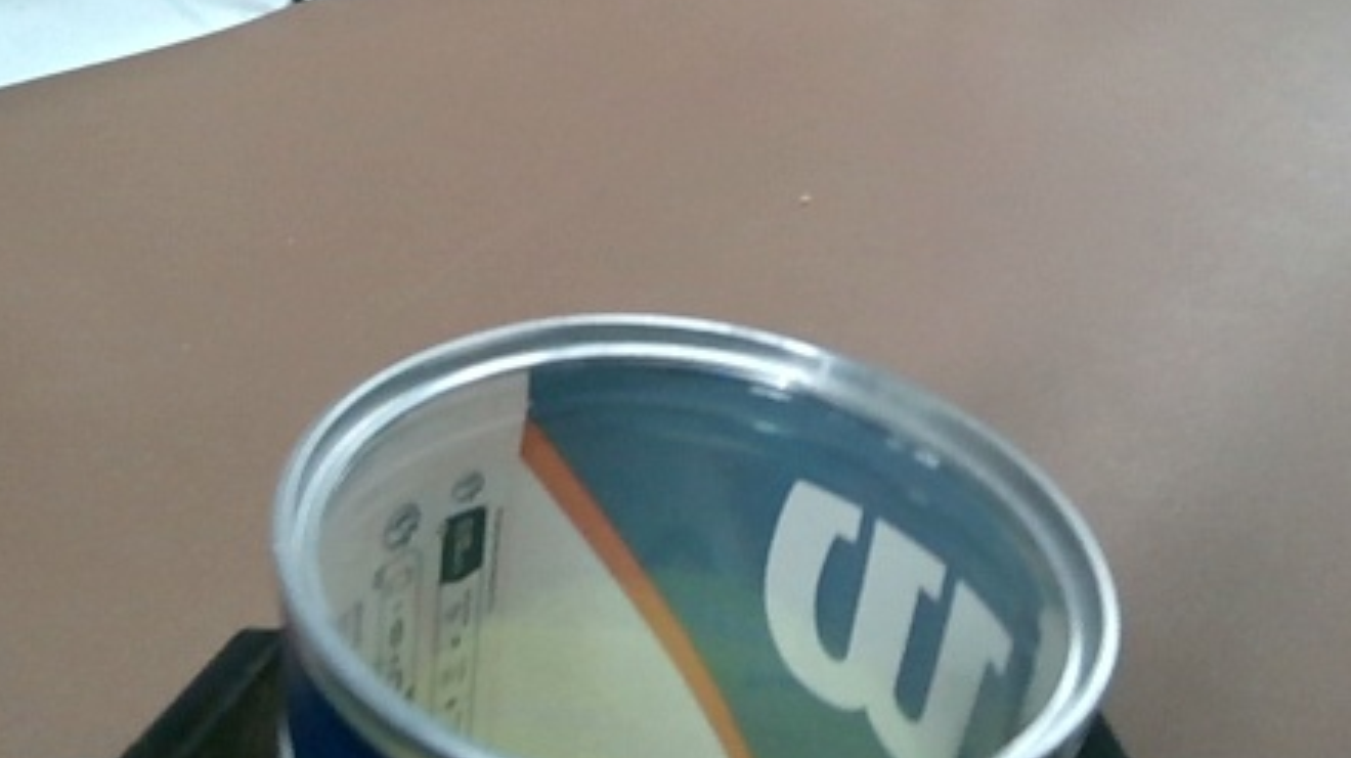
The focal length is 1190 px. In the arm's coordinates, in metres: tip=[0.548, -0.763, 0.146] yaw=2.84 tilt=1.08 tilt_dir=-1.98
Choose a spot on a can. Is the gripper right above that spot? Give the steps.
Can: at (695, 676)
Where the gripper would land: (653, 708)
Gap right in the picture ≈ 0.005 m
Gap up in the picture ≈ 0.000 m
Picture right, in the arm's axes = (cos(yaw), sin(yaw)) = (cos(2.84), sin(2.84)) = (-0.955, 0.297)
Picture up, in the arm's axes = (-sin(yaw), cos(yaw)) = (-0.297, -0.955)
Move = gap right × picture right + gap up × picture up = 0.005 × (-0.955, 0.297) + 0.000 × (-0.297, -0.955) = (-0.005, 0.001) m
Goal = tip + move = (0.548, -0.763) + (-0.005, 0.001) = (0.543, -0.762) m
Distance to move = √((-0.005)² + 0.001²) = 0.005 m
Lined up (within 0.02 m)? 0.005 < 0.02, so yes
